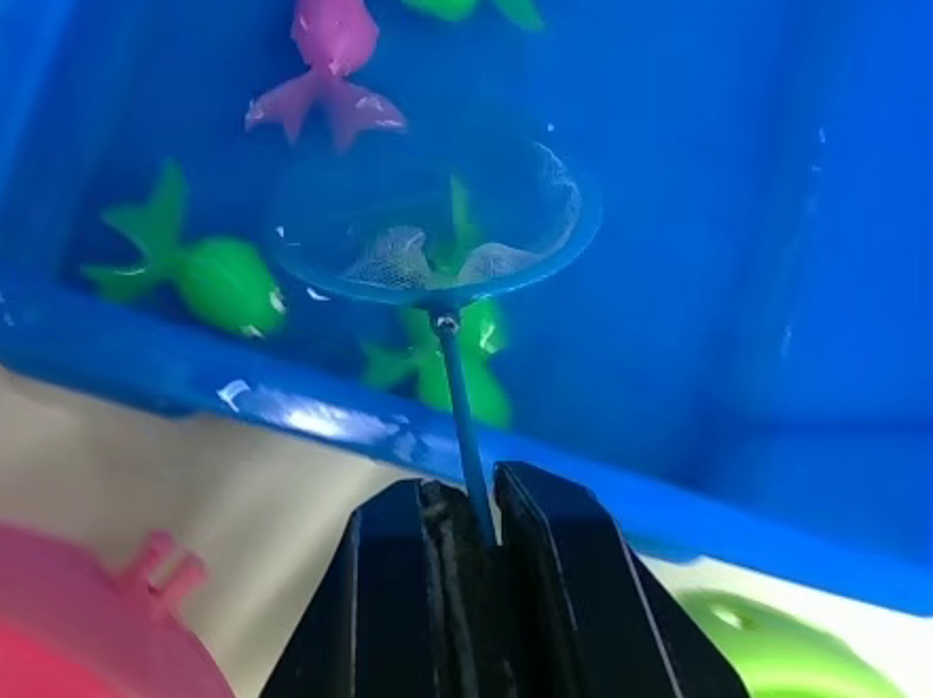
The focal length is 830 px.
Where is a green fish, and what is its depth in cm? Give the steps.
Position in the image: (223, 280)
Edges: (118, 208), (235, 333)
Apparent size = √((235 - 118)² + (333 - 208)²) = 171 px
Real size ≈ 3.7 cm
Depth = focal length · real size / apparent size = 830 · 3.7 / 171 = 18.0 cm
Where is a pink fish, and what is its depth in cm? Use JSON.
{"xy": [331, 24], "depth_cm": 18.0}
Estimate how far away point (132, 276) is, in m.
0.17
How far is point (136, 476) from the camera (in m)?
0.19
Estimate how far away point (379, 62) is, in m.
0.20
